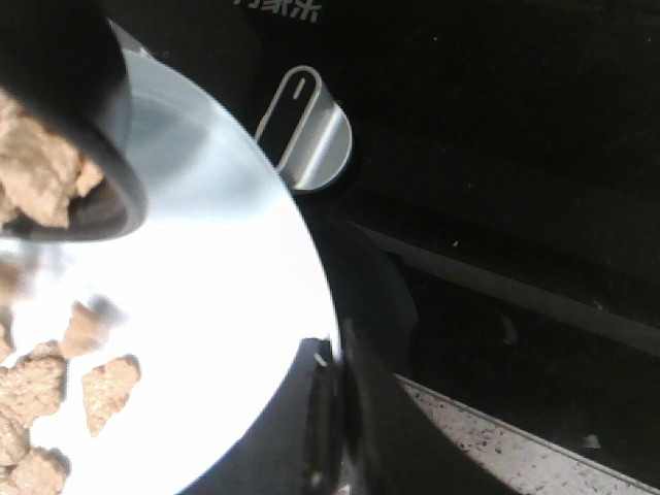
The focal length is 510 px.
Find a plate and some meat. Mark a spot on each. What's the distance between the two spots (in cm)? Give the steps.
Plate: at (211, 293), depth ≈ 15.0 cm
Meat: at (108, 384), depth ≈ 16.4 cm
Difference across the image ≈ 4.7 cm
Depth difference = 16.4 - 15.0 = 1.4 cm
Straight-line distance = sqrt(difference across the image^2 + depth difference^2) = sqrt(4.7^2 + 1.4^2) = 4.9 cm
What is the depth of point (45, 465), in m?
0.165
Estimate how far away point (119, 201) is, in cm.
11.8
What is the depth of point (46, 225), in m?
0.138
